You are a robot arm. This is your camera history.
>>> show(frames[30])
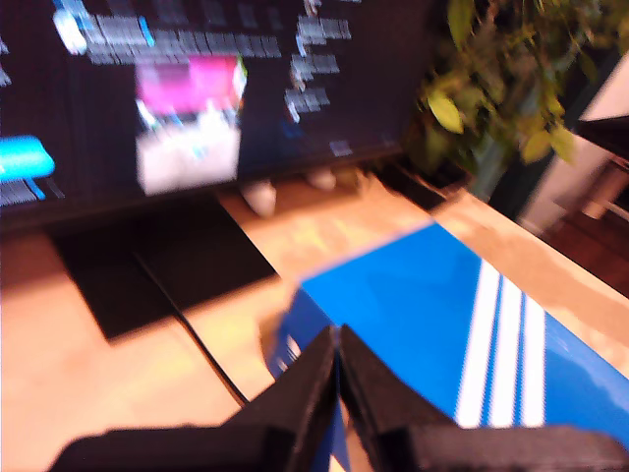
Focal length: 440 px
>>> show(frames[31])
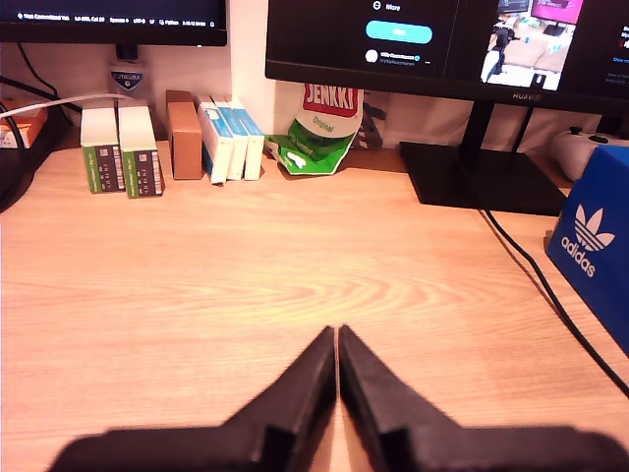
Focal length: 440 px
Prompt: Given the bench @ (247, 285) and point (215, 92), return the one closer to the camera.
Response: bench @ (247, 285)

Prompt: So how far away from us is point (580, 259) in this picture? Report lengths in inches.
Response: 15.1

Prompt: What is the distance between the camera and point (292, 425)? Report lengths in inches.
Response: 3.1

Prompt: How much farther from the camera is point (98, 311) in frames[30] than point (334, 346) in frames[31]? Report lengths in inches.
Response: 11.2

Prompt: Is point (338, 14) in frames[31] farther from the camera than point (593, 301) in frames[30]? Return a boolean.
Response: false

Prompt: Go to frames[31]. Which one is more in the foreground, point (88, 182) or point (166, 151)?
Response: point (88, 182)

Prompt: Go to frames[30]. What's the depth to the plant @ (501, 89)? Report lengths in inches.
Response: 23.1

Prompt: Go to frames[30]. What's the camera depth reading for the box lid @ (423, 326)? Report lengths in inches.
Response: 13.8

